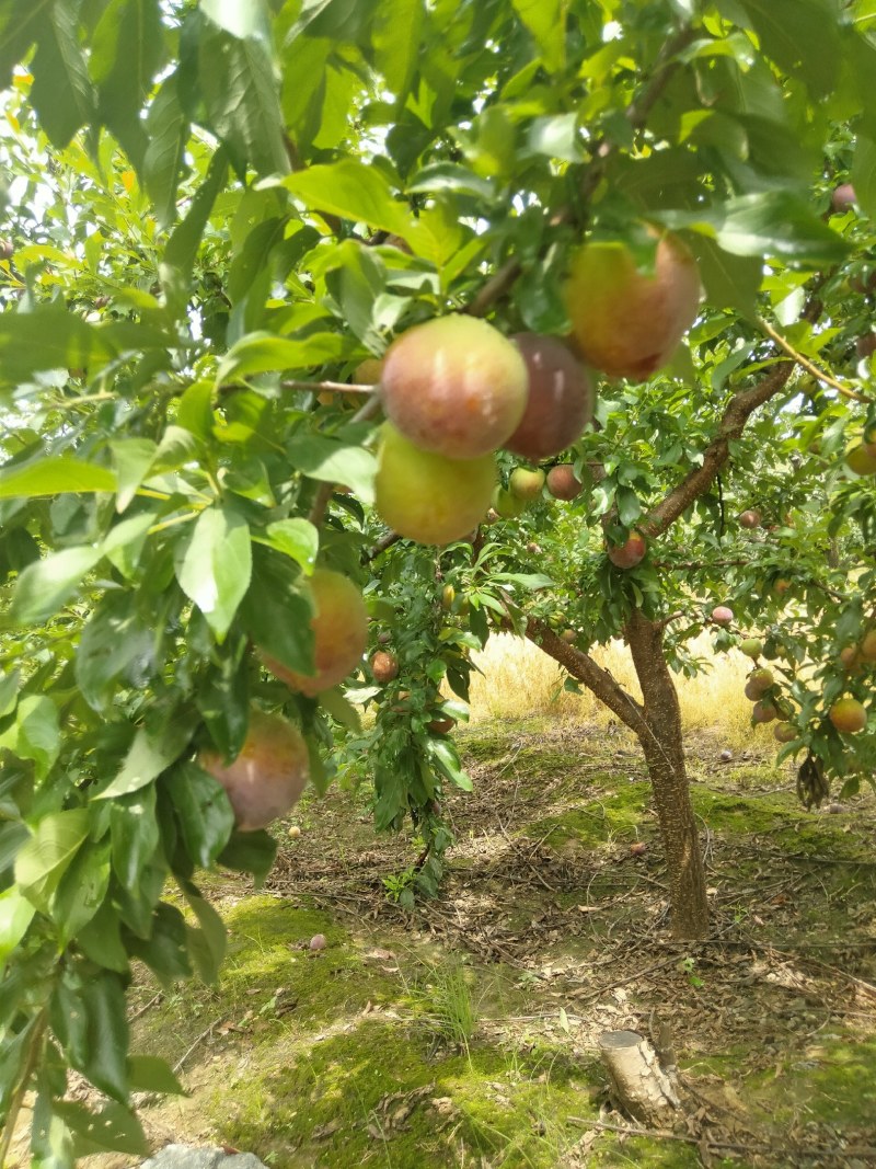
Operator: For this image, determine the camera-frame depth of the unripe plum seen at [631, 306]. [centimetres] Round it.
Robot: The unripe plum seen at [631, 306] sits about 40 cm away.
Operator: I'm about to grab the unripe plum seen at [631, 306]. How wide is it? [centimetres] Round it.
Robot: About 5 cm across.
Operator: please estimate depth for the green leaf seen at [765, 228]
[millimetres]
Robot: Maybe 387 mm.
